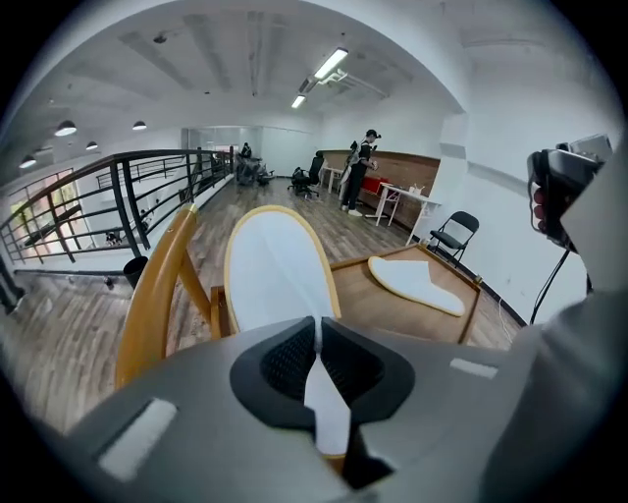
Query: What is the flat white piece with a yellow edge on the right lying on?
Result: It is lying on a brown wooden surface.
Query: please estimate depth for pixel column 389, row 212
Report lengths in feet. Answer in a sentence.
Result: It's about 9.7 feet away.
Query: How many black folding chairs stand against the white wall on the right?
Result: There is one black folding chair there.
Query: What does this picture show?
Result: A fisheye view from a gripper shows flat white pieces with yellow edges near a brown wooden surface, in a bright room with a wood-look floor, black railings, desks, chairs and a person standing in the background.
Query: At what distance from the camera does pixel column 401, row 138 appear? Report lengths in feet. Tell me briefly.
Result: About 7.4 feet from the camera.
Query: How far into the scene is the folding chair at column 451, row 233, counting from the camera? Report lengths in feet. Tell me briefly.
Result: Maybe 5.7 feet.
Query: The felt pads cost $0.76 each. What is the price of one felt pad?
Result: One felt pad costs $0.76.
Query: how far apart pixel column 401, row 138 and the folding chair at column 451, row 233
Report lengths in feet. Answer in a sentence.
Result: It comes to 6.7 feet.
